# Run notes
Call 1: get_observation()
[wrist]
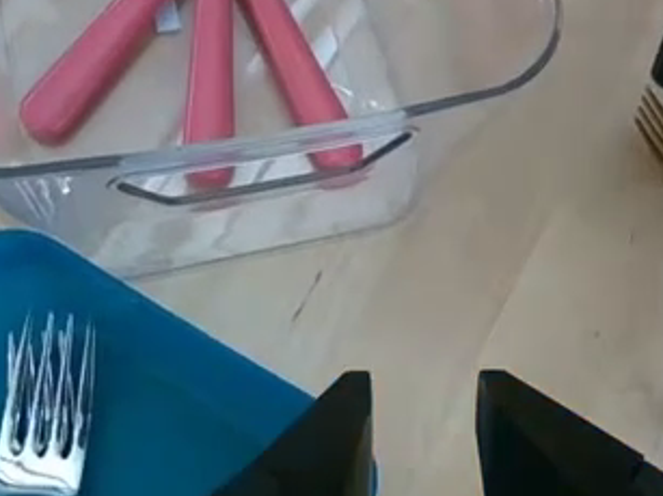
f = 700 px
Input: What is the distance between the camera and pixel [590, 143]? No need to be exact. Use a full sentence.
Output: The picture puts pixel [590, 143] at a depth of 30 centimetres.
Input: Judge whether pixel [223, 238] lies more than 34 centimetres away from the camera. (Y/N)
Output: N.
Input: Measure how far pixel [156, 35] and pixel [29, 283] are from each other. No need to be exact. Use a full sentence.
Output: The straight-line distance between pixel [156, 35] and pixel [29, 283] is 13 centimetres.
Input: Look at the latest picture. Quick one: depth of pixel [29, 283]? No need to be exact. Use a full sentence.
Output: Pixel [29, 283] has a depth from the camera of 21 centimetres.
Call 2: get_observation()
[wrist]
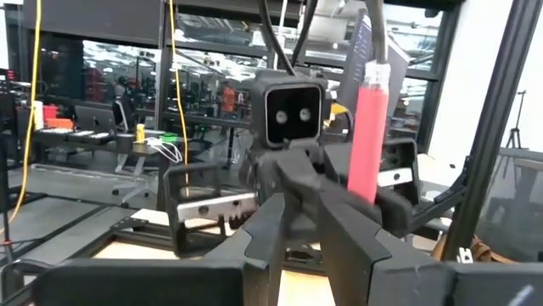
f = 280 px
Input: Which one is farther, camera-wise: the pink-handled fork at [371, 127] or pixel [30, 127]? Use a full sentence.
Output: Given the pink-handled fork at [371, 127] and pixel [30, 127], the farther one from the lens is pixel [30, 127].
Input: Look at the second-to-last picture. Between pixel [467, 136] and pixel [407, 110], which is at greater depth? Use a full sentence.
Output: Comparing pixel [467, 136] with pixel [407, 110], the object at greater depth is pixel [467, 136].
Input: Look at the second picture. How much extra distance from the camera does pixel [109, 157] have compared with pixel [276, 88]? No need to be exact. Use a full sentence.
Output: The extra depth of pixel [109, 157] over pixel [276, 88] is 344 centimetres.
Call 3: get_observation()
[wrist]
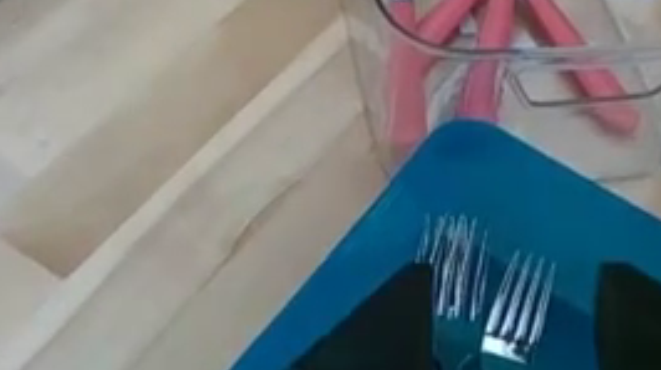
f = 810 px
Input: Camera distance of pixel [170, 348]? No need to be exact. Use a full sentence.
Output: In camera coordinates, pixel [170, 348] has a depth of 32 centimetres.
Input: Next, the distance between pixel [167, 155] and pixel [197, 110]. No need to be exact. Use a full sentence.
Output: Pixel [167, 155] and pixel [197, 110] are 3 centimetres apart.
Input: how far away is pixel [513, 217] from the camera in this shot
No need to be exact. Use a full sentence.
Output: Pixel [513, 217] is at a depth of 31 centimetres.
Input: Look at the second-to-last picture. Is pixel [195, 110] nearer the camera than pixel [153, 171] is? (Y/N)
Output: N.
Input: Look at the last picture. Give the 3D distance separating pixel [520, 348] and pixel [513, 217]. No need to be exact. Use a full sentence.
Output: The vector from pixel [520, 348] to pixel [513, 217] has a length of 5 centimetres.
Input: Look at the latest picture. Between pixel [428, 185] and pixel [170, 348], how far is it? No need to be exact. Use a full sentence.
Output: A straight line from pixel [170, 348] to pixel [428, 185] would be 12 centimetres long.
